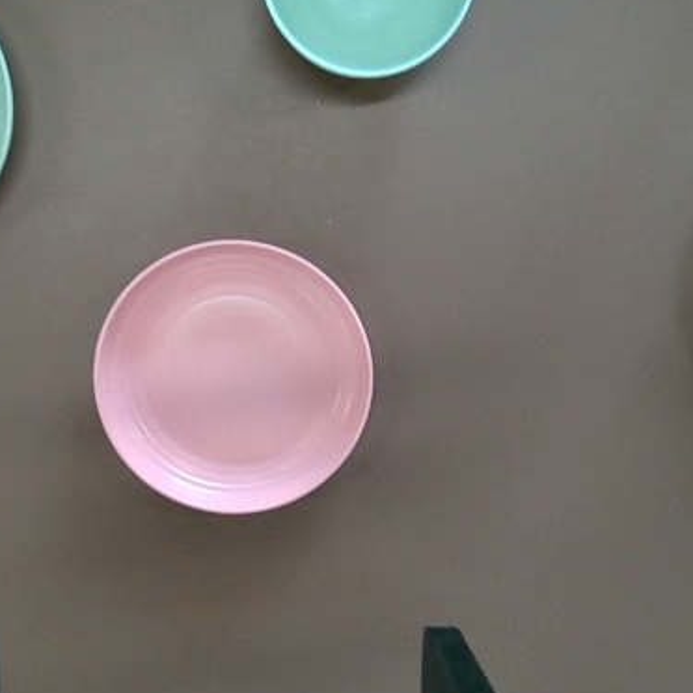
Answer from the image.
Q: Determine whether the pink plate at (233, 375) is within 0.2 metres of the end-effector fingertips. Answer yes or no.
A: No
